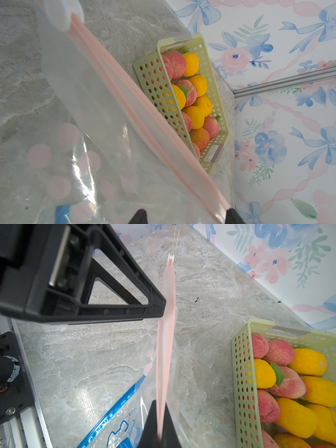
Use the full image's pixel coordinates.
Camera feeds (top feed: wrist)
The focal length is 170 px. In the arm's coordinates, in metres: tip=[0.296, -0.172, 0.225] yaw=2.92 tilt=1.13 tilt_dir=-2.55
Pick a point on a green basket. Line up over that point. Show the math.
Green basket: at (156, 84)
Spot straight below the gripper: (49, 188)
Error right in the picture ≈ 0.129 m
Error up in the picture ≈ 0.170 m
Picture right, in the arm's axes = (cos(yaw), sin(yaw)) = (cos(2.92), sin(2.92)) = (-0.976, 0.220)
Picture up, in the arm's axes = (-sin(yaw), cos(yaw)) = (-0.220, -0.976)
Move = error right × picture right + error up × picture up = 0.129 × (-0.976, 0.220) + 0.170 × (-0.220, -0.976) = (-0.163, -0.138) m
New position = tip + move = (0.296, -0.172) + (-0.163, -0.138) = (0.133, -0.310) m
Length of the move = √((-0.163)² + (-0.138)²) = 0.214 m
Lined up already (within 0.02 m)? 0.214 ≥ 0.02, so no
